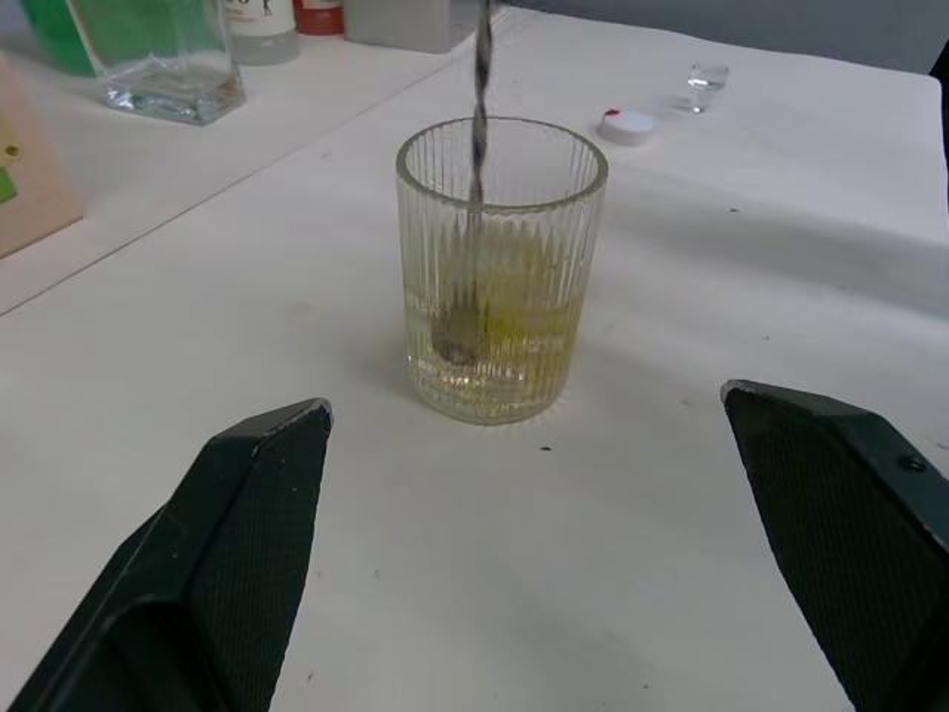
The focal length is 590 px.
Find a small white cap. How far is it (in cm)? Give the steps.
Pixel: (625, 126)
Endpoints: (602, 122), (653, 132)
Size in the image = √((653 - 602)² + (132 - 122)²) = 52 px
True size ≈ 3.6 cm
Depth = focal length · true size / size in the image = 590 · 3.6 / 52 = 40.8 cm
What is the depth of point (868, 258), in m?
0.31
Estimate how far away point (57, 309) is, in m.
0.27
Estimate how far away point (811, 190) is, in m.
0.36
